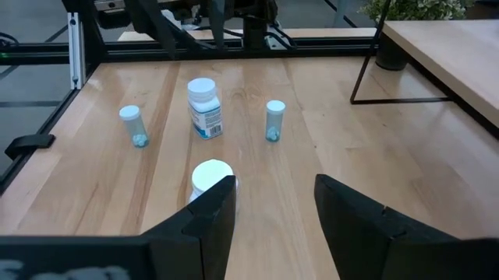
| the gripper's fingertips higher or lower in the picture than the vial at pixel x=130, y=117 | lower |
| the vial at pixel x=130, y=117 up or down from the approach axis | down |
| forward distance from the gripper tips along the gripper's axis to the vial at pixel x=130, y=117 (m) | 0.24 |
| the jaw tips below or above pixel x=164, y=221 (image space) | above |
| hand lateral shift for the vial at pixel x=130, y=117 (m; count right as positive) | -0.17 |
